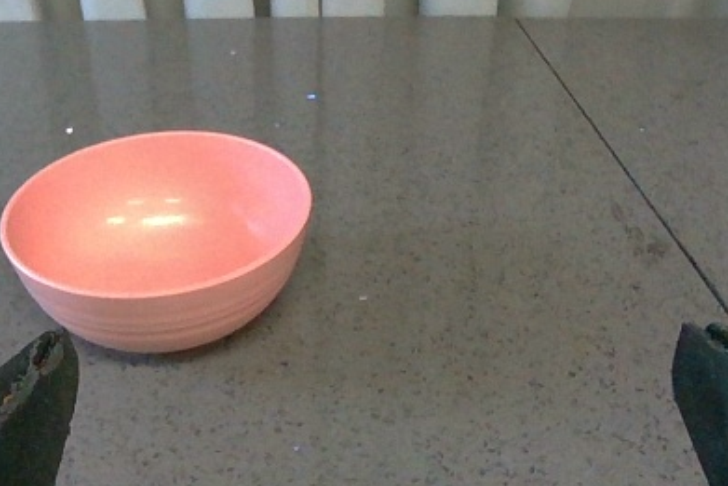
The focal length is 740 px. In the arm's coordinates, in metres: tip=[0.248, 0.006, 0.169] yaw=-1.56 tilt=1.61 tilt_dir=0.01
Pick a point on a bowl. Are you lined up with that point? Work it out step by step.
Bowl: at (159, 235)
Spot straight below the gripper: below the picture
Gap right in the picture ≈ -0.085 m
Gap up in the picture ≈ 0.263 m
Picture right, in the arm's axes = (cos(yaw), sin(yaw)) = (cos(-1.56), sin(-1.56)) = (0.011, -1.000)
Picture up, in the arm's axes = (-sin(yaw), cos(yaw)) = (1.000, 0.011)
Move = gap right × picture right + gap up × picture up = -0.085 × (0.011, -1.000) + 0.263 × (1.000, 0.011) = (0.262, 0.088) m
Target = tip + move = (0.248, 0.006) + (0.262, 0.088) = (0.510, 0.094) m
Length of the move = √(0.262² + 0.088²) = 0.276 m
Lined up (within 0.02 m)? 0.276 ≥ 0.02, so no
